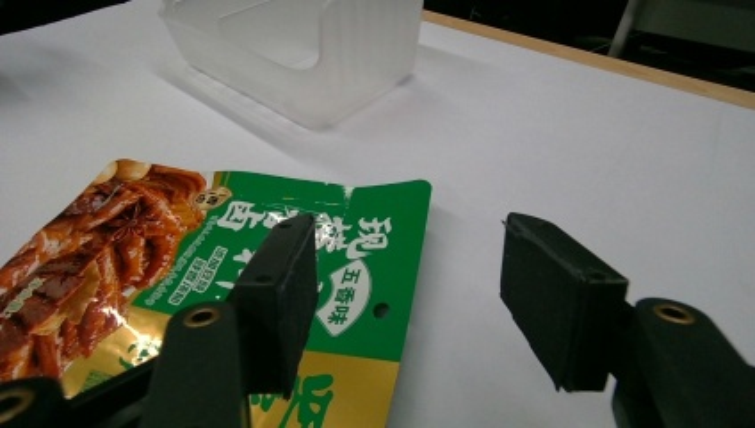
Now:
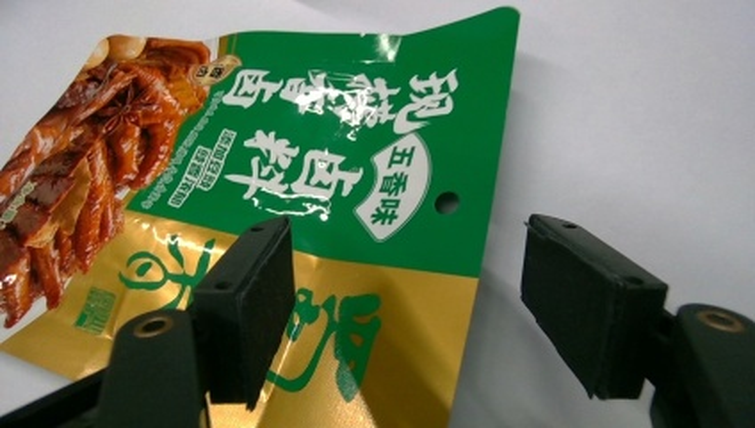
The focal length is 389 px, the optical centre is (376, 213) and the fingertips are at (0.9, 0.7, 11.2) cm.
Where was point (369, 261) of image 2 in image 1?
[326, 350]
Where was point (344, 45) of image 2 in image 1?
[311, 189]
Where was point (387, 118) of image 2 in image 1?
[341, 247]
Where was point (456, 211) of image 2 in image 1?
[387, 316]
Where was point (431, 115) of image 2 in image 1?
[373, 247]
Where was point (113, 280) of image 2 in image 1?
[113, 364]
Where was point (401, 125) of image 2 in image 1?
[351, 253]
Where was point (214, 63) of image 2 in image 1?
[209, 191]
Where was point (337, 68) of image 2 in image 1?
[306, 206]
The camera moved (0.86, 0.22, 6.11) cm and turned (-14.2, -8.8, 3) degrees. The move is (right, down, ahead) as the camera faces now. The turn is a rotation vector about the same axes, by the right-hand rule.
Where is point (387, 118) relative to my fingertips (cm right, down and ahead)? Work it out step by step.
Same point in image 1: (341, 247)
Lens distortion: small
With the camera's turn undone = (341, 247) rotated by (14.2, 8.8, -3) degrees = (400, 150)
Shift in y = 150 - 118 = 32 px
Pixels from centre = 150 - 213 = -63 px
Depth = (focal length × move down - pixels from centre × move ahead) / shift = (389 × 0.22 - (-63) × 6.11) / 32 = (85.58 - (-384.93)) / 32 = 470.51 / 32 = 14.7 cm
Right of the camera = (x - centre x) × depth / focal length = (387 - 376) × 14.7 / 389 = 0.4 cm
Down from the camera = (y - centre y) × depth / focal length = (118 - 213) × 14.7 / 389 = -3.6 cm
Offset = (right, down, depth) - fingertips = (0.4, -3.6, 14.7) - (0.9, 0.7, 11.2) = (-0.5, -4.3, 3.5) cm
Between the fingers? no
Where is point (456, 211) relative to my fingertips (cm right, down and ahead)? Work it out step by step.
Same point in image 1: (387, 316)
Lens distortion: small
With the camera's turn undone = (387, 316) rotated by (14.2, 8.8, -3) degrees = (449, 216)
Shift in x = 449 - 456 = -7 px, too small to triangulate
Depth by eye ≈ 11.9 cm
Right of the camera = (x - centre x) × depth / focal length = (456 - 376) × 11.9 / 389 = 2.4 cm
Down from the camera = (y - centre y) × depth / focal length = (211 - 213) × 11.9 / 389 = -0.1 cm
Offset = (right, down, depth) - fingertips = (2.4, -0.1, 11.9) - (0.9, 0.7, 11.2) = (1.5, -0.8, 0.7) cm
Between the fingers? maybe
